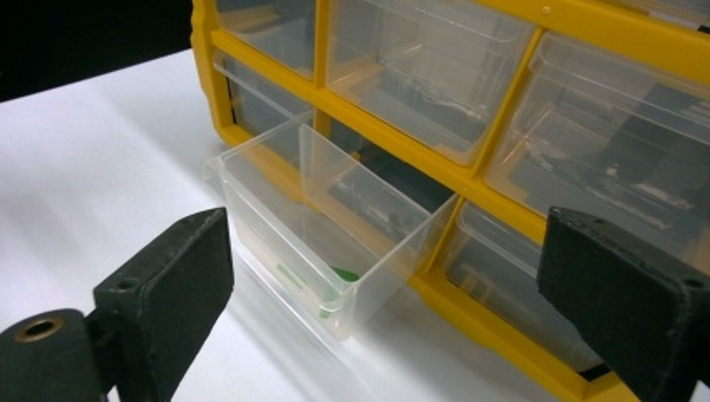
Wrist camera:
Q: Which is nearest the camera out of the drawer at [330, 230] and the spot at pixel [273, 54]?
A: spot at pixel [273, 54]
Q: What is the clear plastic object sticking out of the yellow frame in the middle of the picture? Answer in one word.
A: Drawer
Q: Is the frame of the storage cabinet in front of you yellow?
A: Yes, it's yellow.
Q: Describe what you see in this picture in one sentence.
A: Two dark gripper fingers are in front of a yellow-framed cabinet of clear plastic drawers on a white surface, with one drawer pulled open and something green inside it.
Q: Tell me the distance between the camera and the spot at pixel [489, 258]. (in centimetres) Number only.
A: 22.9
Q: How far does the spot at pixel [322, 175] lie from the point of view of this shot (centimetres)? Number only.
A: 26.8
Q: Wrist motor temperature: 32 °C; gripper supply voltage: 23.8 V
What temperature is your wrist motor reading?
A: 32 °C
